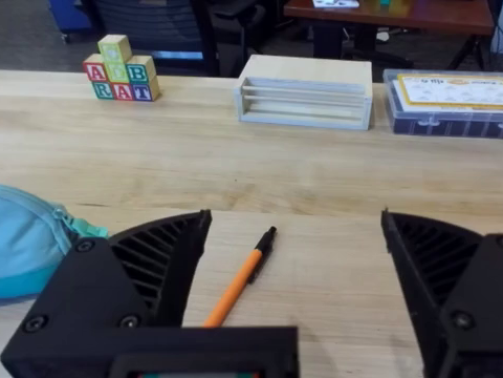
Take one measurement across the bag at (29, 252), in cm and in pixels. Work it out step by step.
Real span ≈ 8.6 cm
Endpoints: (29, 193), (29, 295)
Span in the image = 295 − 193 = 102 px
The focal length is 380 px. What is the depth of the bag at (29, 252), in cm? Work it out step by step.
Depth = focal length × real span ÷ span in the image = 380 × 8.6 ÷ 102 = 32.0 cm
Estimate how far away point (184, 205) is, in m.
0.413
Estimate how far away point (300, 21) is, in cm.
135.8
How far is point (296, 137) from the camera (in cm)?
51.4
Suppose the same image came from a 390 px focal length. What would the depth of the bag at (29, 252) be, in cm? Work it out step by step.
Depth = focal length × real span ÷ span in the image = 390 × 8.6 ÷ 102 = 32.9 cm
